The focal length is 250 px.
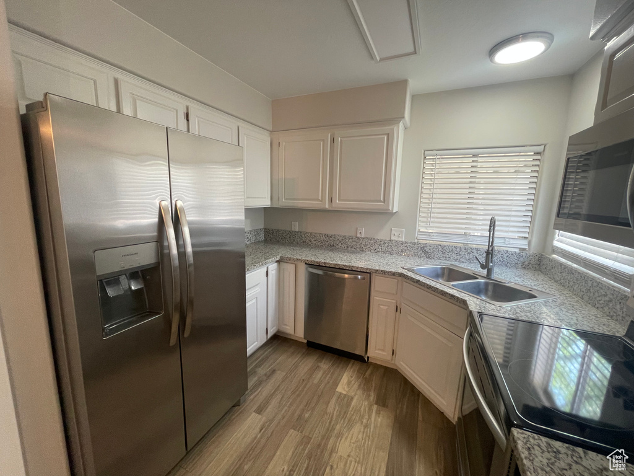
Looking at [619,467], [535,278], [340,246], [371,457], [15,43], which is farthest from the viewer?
[340,246]

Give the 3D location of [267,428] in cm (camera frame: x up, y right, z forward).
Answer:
(-119, -31, 159)

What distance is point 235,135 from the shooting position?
2186 mm

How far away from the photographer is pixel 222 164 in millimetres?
1403

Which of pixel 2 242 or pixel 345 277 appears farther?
pixel 345 277

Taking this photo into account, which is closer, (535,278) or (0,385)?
(0,385)

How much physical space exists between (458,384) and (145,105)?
2510 mm

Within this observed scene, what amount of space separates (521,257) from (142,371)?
8.81ft

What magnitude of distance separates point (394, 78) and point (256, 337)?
2411 mm

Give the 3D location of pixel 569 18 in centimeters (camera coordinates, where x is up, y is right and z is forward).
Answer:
(112, 129, 130)

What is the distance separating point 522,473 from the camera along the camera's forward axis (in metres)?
0.54

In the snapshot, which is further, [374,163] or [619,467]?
[374,163]

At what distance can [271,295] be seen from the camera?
234 centimetres

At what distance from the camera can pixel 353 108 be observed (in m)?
2.26

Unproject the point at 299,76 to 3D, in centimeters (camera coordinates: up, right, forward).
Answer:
(131, -14, 206)

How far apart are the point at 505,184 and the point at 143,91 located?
8.92ft

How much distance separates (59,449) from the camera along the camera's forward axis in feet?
3.17

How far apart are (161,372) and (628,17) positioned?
2142 millimetres

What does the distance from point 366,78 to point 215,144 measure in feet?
4.64

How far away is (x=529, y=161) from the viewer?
2.07 m

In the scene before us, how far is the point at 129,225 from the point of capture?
1.00 meters

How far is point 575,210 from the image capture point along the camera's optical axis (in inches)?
36.3

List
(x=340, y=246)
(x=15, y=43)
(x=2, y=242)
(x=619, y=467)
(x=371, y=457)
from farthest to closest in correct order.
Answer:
(x=340, y=246)
(x=371, y=457)
(x=15, y=43)
(x=2, y=242)
(x=619, y=467)
